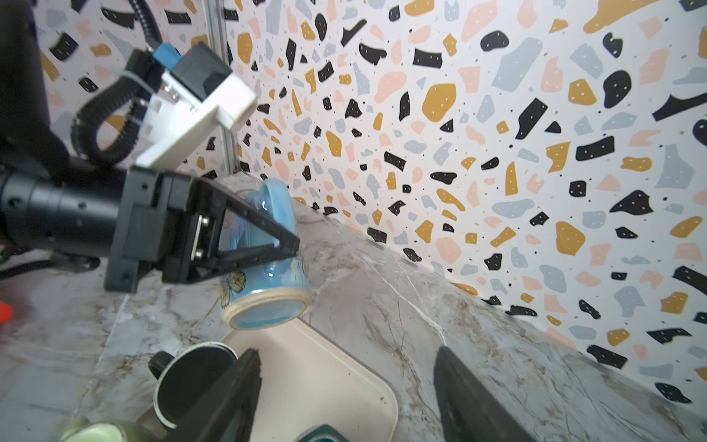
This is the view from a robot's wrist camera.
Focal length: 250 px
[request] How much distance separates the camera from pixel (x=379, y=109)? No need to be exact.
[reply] 0.52 meters.
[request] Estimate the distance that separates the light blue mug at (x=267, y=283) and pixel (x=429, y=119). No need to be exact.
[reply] 0.42 meters.
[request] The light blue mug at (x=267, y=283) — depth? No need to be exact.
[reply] 0.21 meters.
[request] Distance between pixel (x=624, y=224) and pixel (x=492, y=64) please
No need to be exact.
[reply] 0.32 meters.
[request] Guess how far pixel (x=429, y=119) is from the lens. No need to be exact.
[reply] 0.48 meters.
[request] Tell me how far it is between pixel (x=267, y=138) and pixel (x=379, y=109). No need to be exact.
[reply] 0.36 meters.
